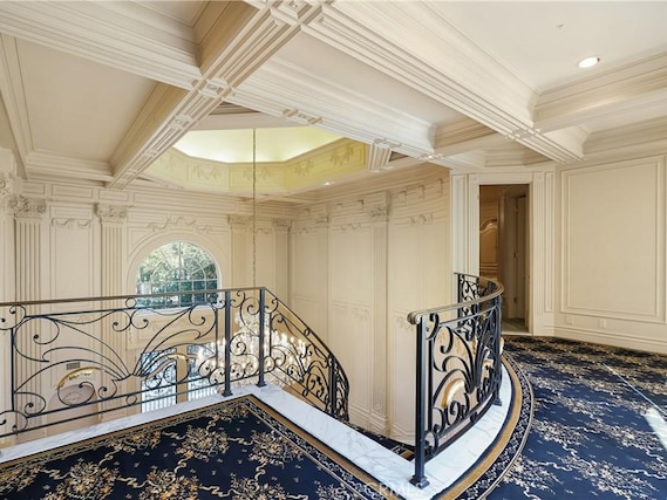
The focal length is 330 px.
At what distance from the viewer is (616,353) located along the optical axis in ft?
14.0

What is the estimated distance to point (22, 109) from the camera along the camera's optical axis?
3.24 m

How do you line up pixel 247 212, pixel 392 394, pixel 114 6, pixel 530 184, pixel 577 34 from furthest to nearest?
pixel 247 212 → pixel 392 394 → pixel 530 184 → pixel 577 34 → pixel 114 6

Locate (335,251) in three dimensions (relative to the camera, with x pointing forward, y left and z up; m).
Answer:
(7.87, -0.05, -0.03)

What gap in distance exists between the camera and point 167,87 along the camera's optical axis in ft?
9.74

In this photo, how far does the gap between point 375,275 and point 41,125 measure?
18.5 feet

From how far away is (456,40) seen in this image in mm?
2395

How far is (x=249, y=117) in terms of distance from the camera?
3703 millimetres

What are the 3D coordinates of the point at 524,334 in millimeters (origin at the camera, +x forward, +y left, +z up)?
(5143, -2881, -1275)

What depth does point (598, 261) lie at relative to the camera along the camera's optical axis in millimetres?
4696

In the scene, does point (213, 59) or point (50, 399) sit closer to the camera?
point (213, 59)

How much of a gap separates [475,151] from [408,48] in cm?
316

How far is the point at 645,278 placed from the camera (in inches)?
172

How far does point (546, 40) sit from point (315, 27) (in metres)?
1.75

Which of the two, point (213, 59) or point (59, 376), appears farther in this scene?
point (59, 376)

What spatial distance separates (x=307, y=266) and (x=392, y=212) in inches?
116

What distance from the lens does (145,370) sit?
303 cm

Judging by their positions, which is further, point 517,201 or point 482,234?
point 482,234

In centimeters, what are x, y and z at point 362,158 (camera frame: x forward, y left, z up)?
(535, -46, 146)

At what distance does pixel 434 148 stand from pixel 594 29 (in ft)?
6.20

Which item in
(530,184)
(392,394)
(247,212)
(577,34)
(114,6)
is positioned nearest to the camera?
(114,6)

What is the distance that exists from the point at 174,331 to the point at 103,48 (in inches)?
245

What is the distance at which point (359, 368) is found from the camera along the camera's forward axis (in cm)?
722
